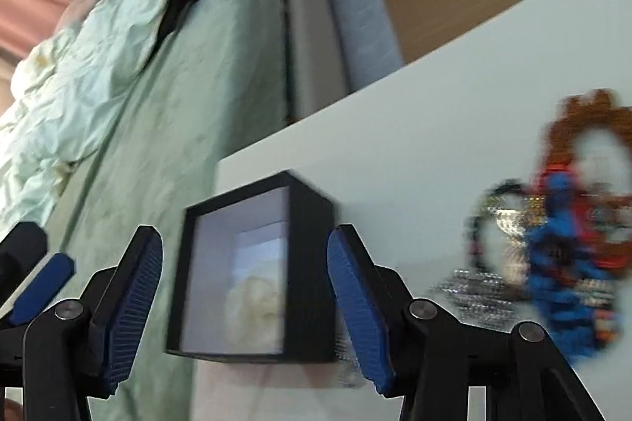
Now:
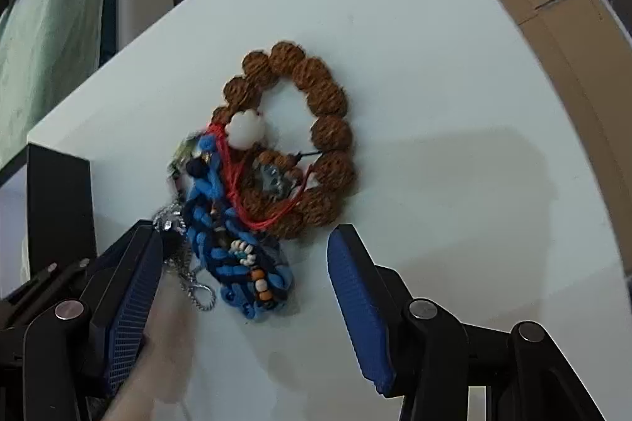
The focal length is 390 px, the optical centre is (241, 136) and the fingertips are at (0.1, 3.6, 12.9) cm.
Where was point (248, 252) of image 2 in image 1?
[597, 293]
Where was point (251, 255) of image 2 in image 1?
[599, 296]
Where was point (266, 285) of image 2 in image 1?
[612, 323]
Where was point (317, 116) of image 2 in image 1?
out of view
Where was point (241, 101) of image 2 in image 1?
[565, 142]
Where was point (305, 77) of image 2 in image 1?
[629, 122]
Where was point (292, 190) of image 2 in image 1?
[631, 232]
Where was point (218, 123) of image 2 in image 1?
[559, 162]
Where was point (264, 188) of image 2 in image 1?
[608, 229]
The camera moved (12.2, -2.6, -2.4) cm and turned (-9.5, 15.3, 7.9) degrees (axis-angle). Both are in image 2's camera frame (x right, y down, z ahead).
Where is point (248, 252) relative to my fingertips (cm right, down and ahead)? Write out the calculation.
Match in image 1: (597, 293)
Lens distortion: too large to triangulate
Depth ≈ 16.6 cm
Right of the camera ≈ 0.3 cm
Down from the camera ≈ 5.1 cm
Offset = (right, down, depth) - fingertips = (0.3, 5.1, 16.6) - (0.1, 3.6, 12.9) = (0.2, 1.5, 3.7) cm
Between the fingers? no
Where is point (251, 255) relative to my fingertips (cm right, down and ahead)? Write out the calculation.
Match in image 1: (599, 296)
Lens distortion: too large to triangulate
Depth ≈ 16.6 cm
Right of the camera = (x - centre x) × depth / focal length = (251 - 241) × 16.6 / 390 = 0.4 cm
Down from the camera = (y - centre y) × depth / focal length = (255 - 136) × 16.6 / 390 = 5.1 cm
Offset = (right, down, depth) - fingertips = (0.4, 5.1, 16.6) - (0.1, 3.6, 12.9) = (0.3, 1.5, 3.7) cm
Between the fingers? no
